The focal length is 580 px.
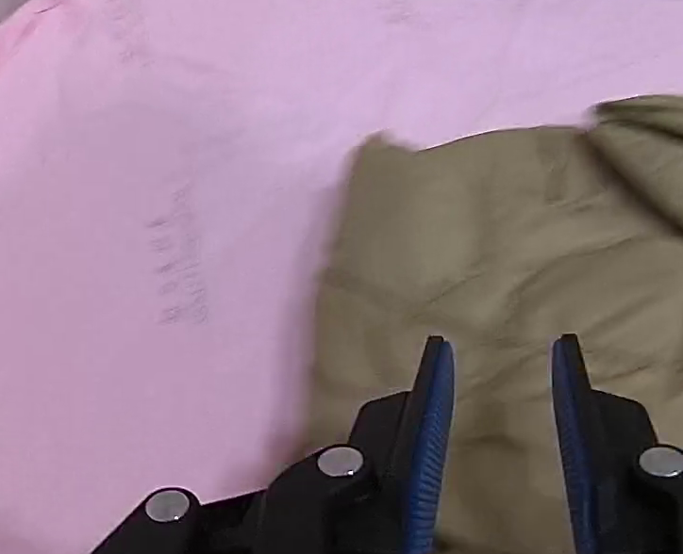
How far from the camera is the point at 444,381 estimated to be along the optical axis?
10.3 cm

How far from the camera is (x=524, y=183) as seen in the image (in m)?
0.285

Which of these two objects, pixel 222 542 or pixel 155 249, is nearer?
pixel 222 542

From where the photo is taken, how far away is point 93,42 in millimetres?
408

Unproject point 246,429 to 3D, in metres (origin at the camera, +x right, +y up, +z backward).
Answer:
(-0.043, -0.065, -0.243)

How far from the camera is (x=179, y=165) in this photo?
0.353 m

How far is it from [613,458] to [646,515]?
1.2 cm

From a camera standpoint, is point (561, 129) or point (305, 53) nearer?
point (561, 129)

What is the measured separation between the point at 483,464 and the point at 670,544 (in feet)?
0.481

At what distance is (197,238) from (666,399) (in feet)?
0.814

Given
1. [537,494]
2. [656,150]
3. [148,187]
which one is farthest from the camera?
[148,187]

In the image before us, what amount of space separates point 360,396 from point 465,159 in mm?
147

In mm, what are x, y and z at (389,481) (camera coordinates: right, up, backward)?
(5, -29, -79)

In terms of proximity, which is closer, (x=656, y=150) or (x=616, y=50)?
(x=656, y=150)

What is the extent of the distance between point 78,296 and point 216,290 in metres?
0.084

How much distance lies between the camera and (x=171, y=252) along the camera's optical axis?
31.6 centimetres

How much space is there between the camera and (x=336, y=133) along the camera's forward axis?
0.354 metres

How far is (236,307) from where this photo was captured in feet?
0.941

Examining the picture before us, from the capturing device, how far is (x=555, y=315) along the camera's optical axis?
233mm

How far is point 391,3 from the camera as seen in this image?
0.427 metres

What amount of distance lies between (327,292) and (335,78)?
0.617 ft

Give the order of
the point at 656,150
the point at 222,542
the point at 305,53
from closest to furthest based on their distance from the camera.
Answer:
the point at 222,542 < the point at 656,150 < the point at 305,53

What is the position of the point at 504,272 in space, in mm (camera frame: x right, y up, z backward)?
(72, 1, -250)
